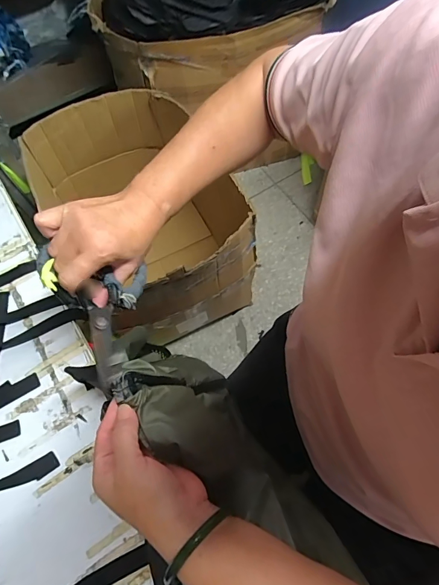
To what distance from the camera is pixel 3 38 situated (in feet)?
4.80

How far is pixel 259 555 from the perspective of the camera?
277 millimetres

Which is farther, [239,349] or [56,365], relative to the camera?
[239,349]

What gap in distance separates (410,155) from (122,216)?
0.26 meters

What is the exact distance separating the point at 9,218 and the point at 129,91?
2.024 feet

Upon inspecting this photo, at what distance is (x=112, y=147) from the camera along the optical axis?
3.793 ft

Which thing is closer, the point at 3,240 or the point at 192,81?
the point at 3,240

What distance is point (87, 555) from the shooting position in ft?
1.36

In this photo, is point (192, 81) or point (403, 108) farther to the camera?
point (192, 81)

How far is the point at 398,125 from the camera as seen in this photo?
249 millimetres

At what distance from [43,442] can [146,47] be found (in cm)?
101.2

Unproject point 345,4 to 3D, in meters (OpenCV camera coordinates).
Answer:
(0.348, -0.797, 1.032)

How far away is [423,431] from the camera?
260 mm

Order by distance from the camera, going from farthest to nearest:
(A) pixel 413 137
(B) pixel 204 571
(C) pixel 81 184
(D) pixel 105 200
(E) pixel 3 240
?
1. (C) pixel 81 184
2. (E) pixel 3 240
3. (D) pixel 105 200
4. (B) pixel 204 571
5. (A) pixel 413 137

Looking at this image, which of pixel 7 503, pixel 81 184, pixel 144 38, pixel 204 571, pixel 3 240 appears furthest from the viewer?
pixel 81 184

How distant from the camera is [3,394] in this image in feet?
1.60

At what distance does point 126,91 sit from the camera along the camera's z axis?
3.363ft

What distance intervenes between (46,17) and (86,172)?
99.0 centimetres

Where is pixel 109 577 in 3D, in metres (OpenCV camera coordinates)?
(-0.119, 0.309, 0.404)

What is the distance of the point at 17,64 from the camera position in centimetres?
152.6

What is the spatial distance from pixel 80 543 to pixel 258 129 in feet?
1.65

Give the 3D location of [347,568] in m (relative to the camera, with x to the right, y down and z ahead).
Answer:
(0.145, 0.312, 0.422)

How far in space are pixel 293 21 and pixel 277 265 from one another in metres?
0.73
